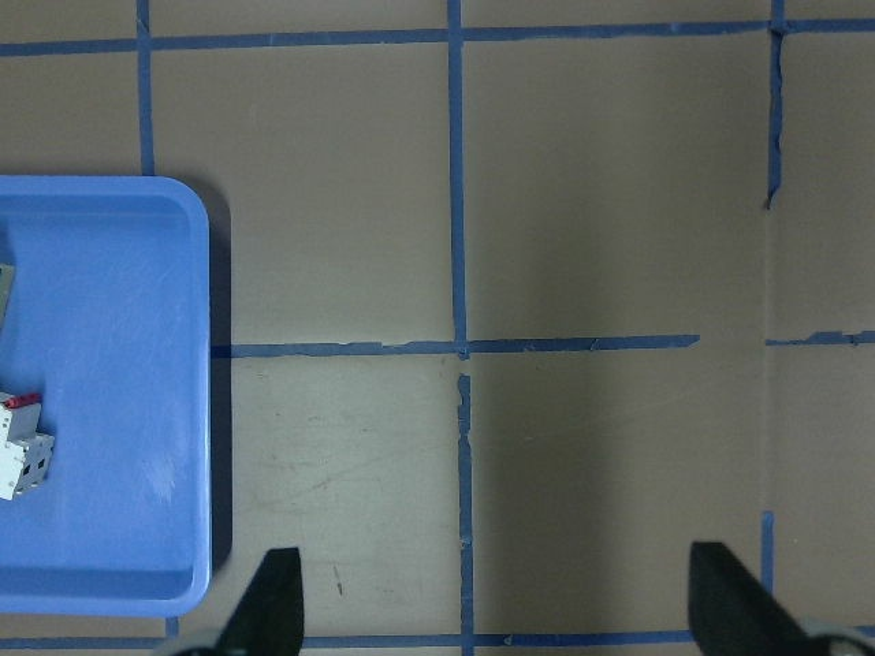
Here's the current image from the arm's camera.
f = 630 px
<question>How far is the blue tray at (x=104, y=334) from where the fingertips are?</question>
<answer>Estimated at 43.9 cm.</answer>
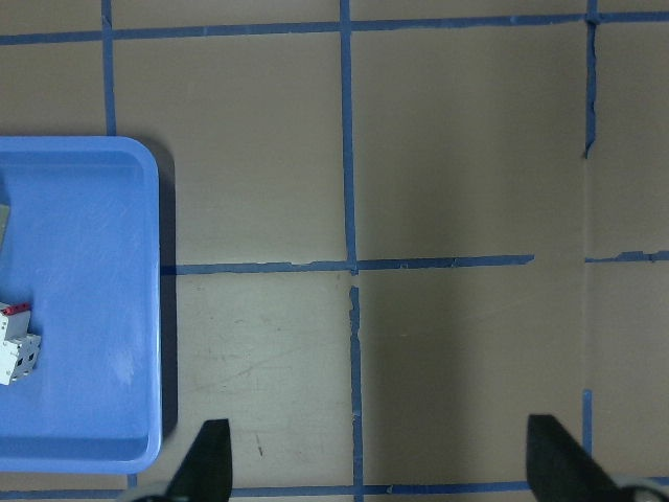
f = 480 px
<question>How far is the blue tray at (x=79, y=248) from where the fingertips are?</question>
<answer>Estimated at 43.9 cm.</answer>
